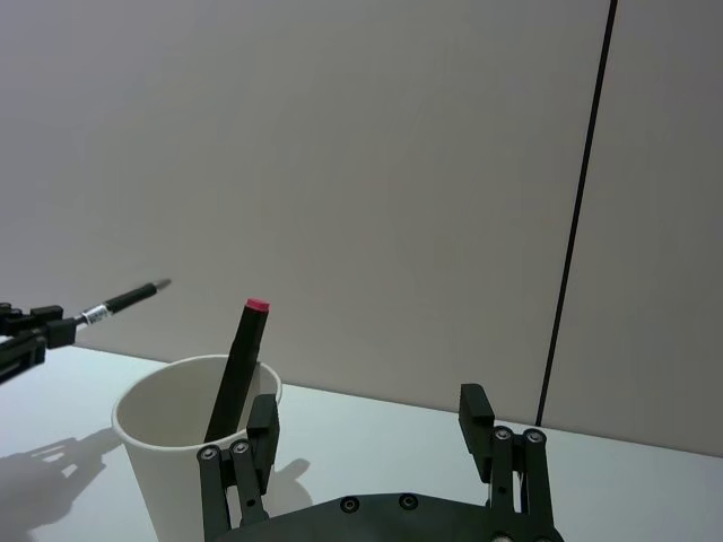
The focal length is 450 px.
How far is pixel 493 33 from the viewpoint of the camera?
0.31m

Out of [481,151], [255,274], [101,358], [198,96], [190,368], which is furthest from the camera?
[101,358]

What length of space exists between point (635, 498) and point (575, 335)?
0.13 meters

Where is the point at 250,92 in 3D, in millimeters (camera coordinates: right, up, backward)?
(-92, 151, -373)

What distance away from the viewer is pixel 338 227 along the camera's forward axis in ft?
1.29

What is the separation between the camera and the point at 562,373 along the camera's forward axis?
385 mm

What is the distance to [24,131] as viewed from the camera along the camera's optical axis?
450 millimetres

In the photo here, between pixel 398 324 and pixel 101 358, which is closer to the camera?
pixel 398 324

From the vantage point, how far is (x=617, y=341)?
362 mm

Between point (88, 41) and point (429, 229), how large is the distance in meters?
0.35

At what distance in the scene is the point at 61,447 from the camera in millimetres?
380

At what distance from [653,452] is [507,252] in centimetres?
21.9

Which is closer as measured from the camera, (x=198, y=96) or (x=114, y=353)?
(x=198, y=96)

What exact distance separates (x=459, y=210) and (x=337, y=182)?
105 mm

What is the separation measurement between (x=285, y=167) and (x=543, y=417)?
0.32m

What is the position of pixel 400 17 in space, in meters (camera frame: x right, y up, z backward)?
(0.030, 0.187, -0.324)

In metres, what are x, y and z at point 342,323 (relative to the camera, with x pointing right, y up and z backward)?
(-0.015, -0.050, -0.426)

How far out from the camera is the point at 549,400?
1.301 feet

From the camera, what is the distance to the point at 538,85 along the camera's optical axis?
0.32 m

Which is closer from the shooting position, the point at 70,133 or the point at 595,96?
the point at 595,96

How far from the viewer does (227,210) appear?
16.47 inches

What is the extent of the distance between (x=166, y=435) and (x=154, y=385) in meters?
0.03

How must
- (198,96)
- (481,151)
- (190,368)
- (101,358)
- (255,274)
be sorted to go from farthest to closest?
(101,358) > (255,274) > (198,96) > (481,151) > (190,368)
